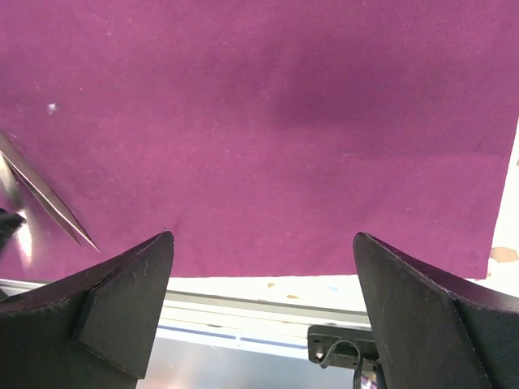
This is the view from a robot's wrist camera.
Distance from the claw tips to the cloth @ (x=268, y=131) is estimated at 68 mm.
